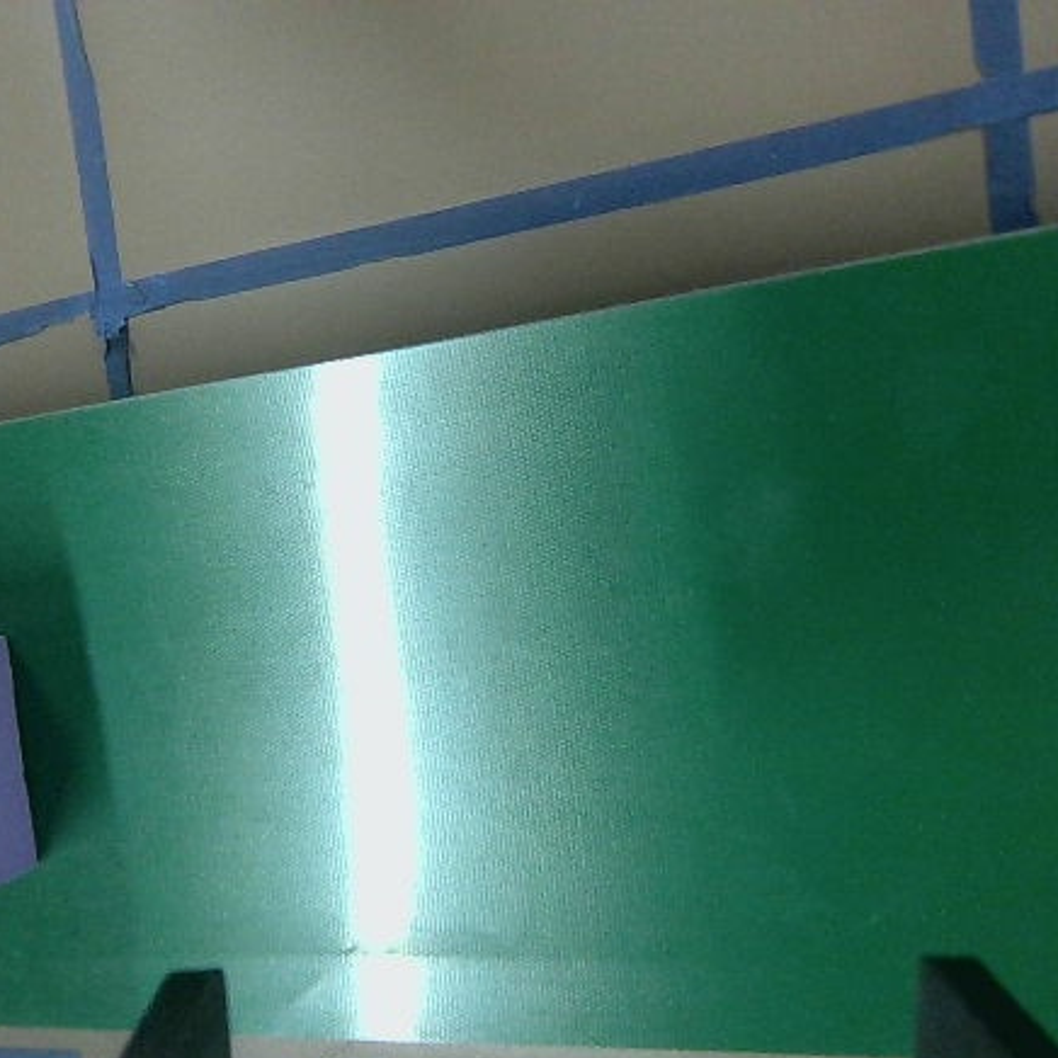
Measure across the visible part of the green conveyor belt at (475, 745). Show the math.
True size ≈ 14.7 cm
Edges: (475, 340), (475, 1042)
Size in the image = 1042 - 340 = 702 px
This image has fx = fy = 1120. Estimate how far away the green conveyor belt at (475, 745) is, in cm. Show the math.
Depth = focal length × true size / size in the image = 1120 × 14.7 / 702 = 23.5 cm
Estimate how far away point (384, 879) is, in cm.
24.4
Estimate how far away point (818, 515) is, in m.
0.208
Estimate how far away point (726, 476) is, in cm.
21.2
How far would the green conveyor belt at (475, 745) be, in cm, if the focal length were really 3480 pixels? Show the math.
Depth = focal length × true size / size in the image = 3480 × 14.7 / 702 = 72.9 cm
